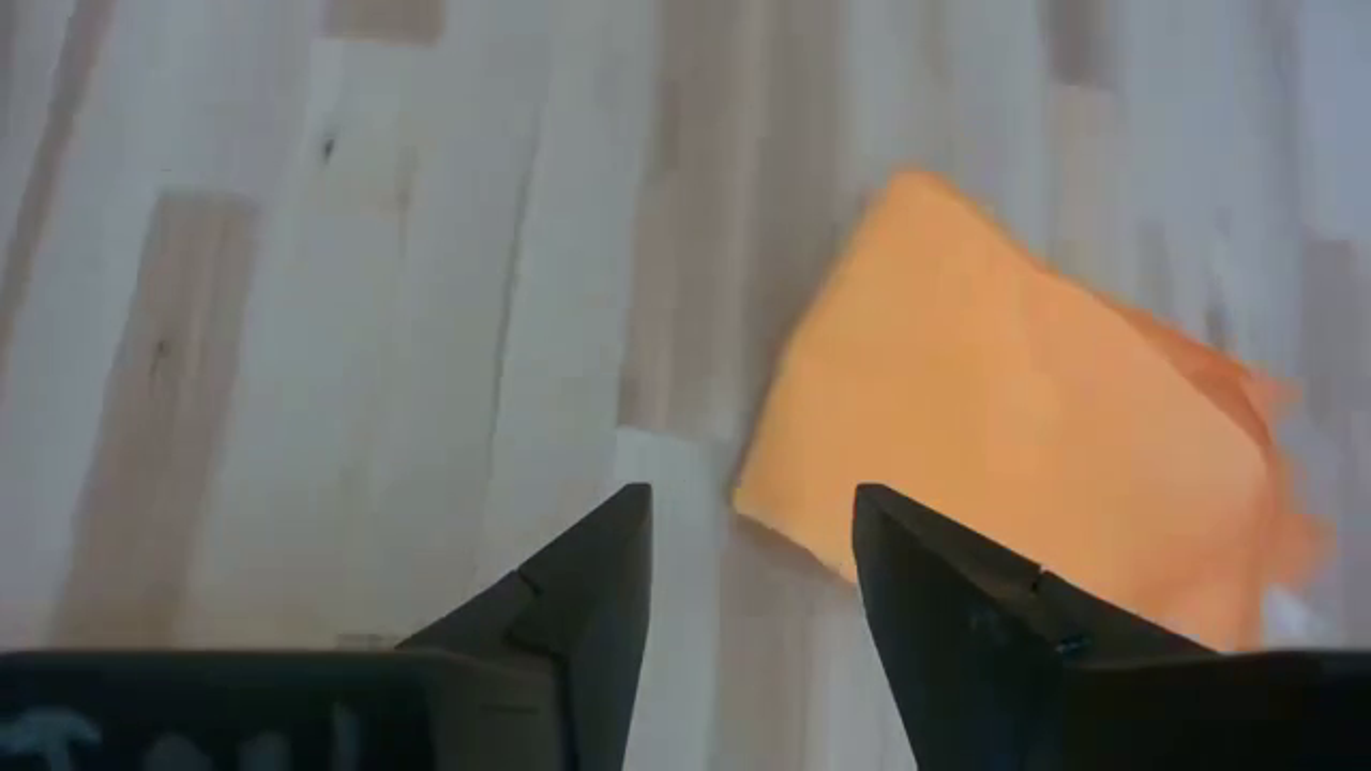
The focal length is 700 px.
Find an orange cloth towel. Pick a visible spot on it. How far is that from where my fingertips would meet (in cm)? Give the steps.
Where the fingertips would meet: pixel (755, 509), depth ≈ 10.9 cm
Orange cloth towel: pixel (982, 388), depth ≈ 28.2 cm
Ahead = object depth - fingertip depth = 28.2 - 10.9 = 17.3 cm
Right of the fingertips ≈ 10.9 cm
Down from the fingertips ≈ -1.9 cm
Total distance = √(ahead² + right² + down²) = √(17.3² + 10.9² + (-1.9)²) = 20.5 cm
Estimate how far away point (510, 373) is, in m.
0.26
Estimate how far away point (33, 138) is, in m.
0.25
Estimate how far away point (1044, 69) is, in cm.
31.4
